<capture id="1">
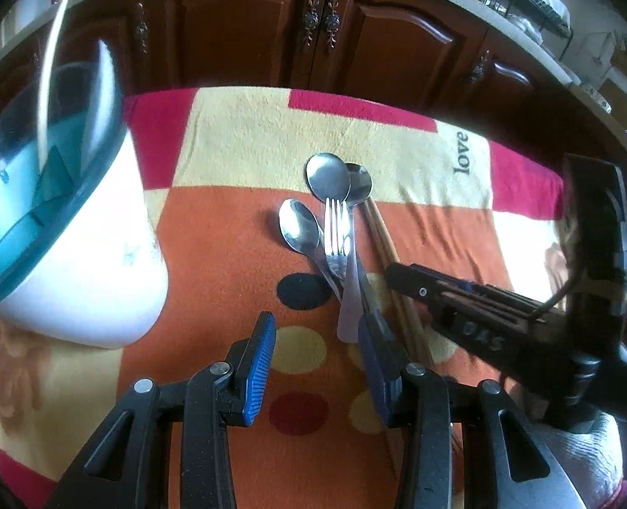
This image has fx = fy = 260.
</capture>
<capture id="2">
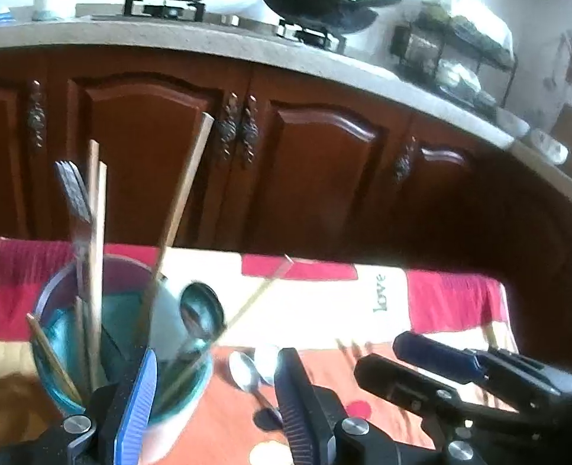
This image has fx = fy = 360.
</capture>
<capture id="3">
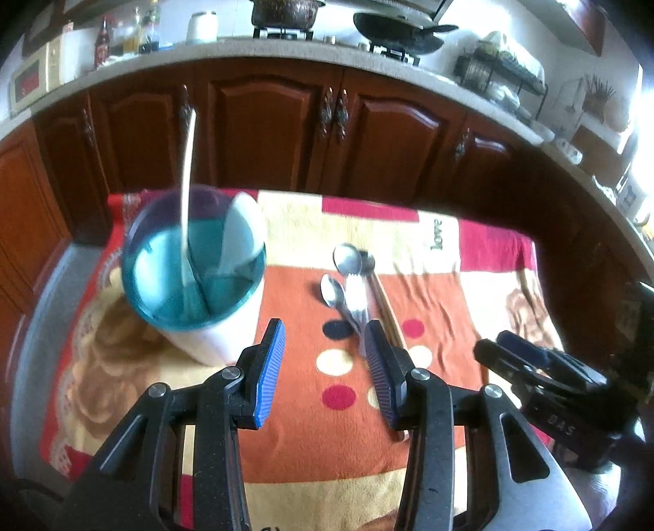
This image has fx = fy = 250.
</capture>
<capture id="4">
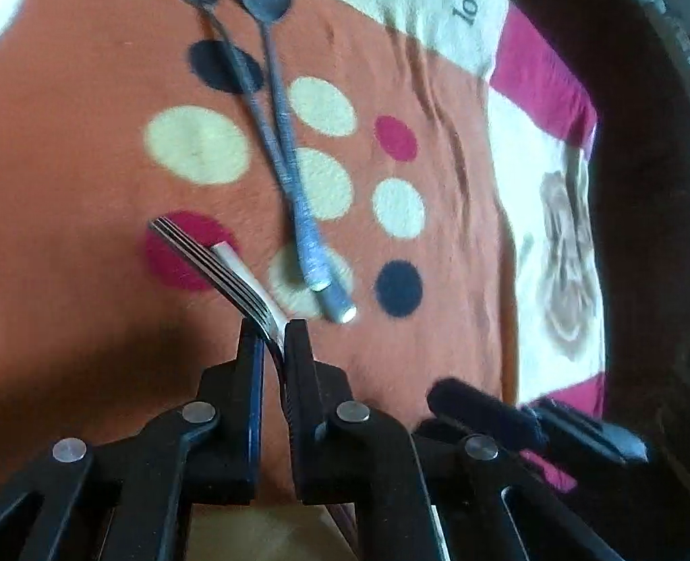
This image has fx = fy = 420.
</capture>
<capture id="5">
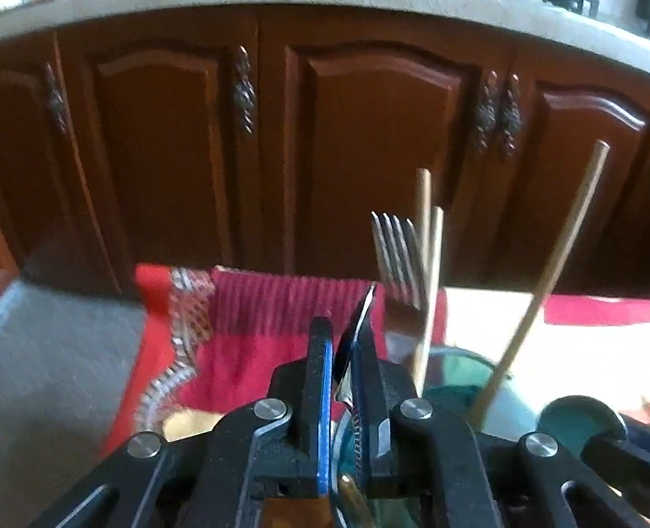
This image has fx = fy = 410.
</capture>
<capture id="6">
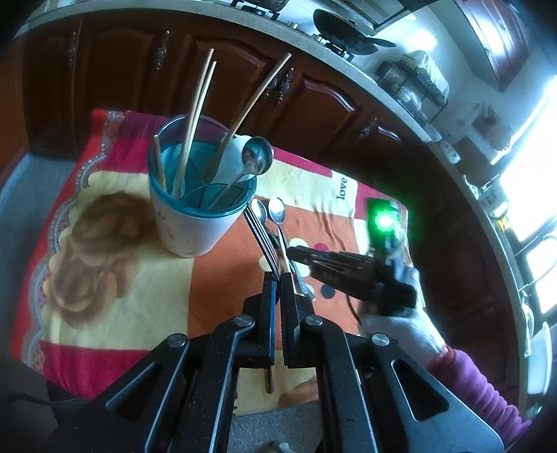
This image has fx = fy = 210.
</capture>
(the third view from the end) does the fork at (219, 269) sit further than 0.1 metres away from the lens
yes
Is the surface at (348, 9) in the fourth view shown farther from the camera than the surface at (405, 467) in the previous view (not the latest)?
yes
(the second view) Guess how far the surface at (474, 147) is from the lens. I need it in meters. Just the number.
0.918
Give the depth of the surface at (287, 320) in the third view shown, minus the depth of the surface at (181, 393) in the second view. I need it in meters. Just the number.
0.083
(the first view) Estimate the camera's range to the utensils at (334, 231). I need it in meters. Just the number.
0.196
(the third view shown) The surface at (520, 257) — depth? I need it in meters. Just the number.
0.414
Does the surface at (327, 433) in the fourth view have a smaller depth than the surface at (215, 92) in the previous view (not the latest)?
yes
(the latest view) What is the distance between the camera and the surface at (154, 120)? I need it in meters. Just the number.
0.308
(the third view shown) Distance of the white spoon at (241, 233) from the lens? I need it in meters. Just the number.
0.201
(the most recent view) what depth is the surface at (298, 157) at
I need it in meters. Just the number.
0.437
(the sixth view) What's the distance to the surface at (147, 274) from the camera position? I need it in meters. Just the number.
0.229
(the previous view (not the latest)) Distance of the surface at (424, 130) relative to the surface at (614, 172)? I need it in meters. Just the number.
0.403
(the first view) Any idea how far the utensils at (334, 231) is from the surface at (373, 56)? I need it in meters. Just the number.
0.546
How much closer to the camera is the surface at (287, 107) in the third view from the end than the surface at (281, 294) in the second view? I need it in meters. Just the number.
0.260
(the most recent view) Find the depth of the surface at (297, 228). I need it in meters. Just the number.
0.399
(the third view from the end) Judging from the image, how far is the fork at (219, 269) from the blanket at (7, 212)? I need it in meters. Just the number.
0.070
